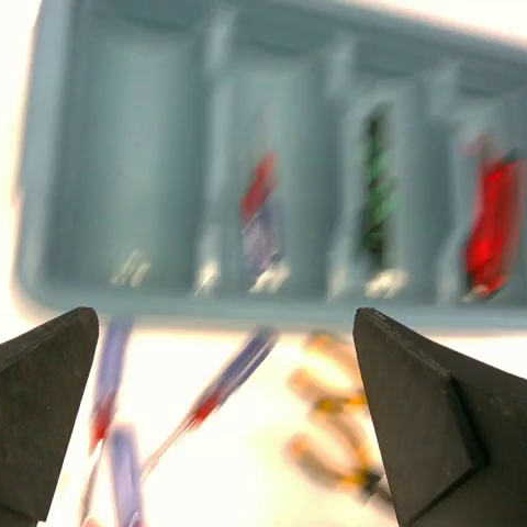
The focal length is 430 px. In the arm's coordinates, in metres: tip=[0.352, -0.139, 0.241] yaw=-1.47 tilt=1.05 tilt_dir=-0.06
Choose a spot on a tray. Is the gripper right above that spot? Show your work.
Tray: at (293, 310)
Spot straight below the gripper: (176, 323)
Error right in the image ~ 0.087 m
Error up in the image ~ 0.009 m
Image right, in the arm's axes = (cos(yaw), sin(yaw)) = (cos(-1.47), sin(-1.47)) = (0.101, -0.995)
Image up, in the arm's axes = (-sin(yaw), cos(yaw)) = (0.995, 0.101)
Move = error right * image right + error up * image up = 0.087 * (0.101, -0.995) + 0.009 * (0.995, 0.101) = (0.018, -0.086) m
Goal = tip + move = (0.352, -0.139) + (0.018, -0.086) = (0.370, -0.225) m
Distance to move = sqrt(0.018**2 + (-0.086)**2) = 0.088 m
Lined up (within 0.02 m)? 0.088 >= 0.02, so no
